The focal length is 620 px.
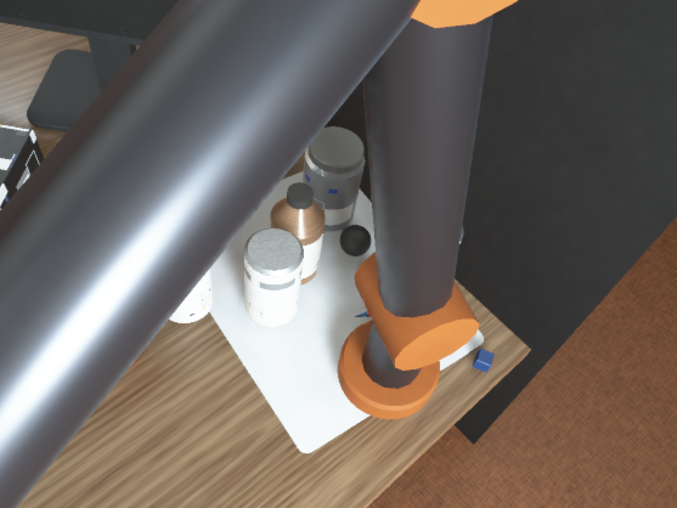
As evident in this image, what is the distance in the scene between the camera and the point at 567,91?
924 mm

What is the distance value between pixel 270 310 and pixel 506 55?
22.17 inches

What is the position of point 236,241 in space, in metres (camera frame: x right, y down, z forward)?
(-0.136, -0.016, 0.851)

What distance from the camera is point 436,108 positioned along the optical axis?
0.344m

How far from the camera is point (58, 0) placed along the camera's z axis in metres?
0.855

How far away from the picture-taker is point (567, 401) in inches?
70.76

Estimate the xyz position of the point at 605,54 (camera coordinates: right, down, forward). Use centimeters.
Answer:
(36.8, -27.5, 84.9)

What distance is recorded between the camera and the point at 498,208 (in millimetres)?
1156

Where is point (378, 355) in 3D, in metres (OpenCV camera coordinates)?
(0.044, 0.110, 0.667)

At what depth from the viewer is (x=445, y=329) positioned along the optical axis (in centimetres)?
57.5

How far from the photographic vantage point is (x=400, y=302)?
55.3 centimetres

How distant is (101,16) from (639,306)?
6.047ft

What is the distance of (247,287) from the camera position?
0.732 m

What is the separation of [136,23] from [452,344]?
0.606m

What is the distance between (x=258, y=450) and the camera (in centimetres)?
69.0
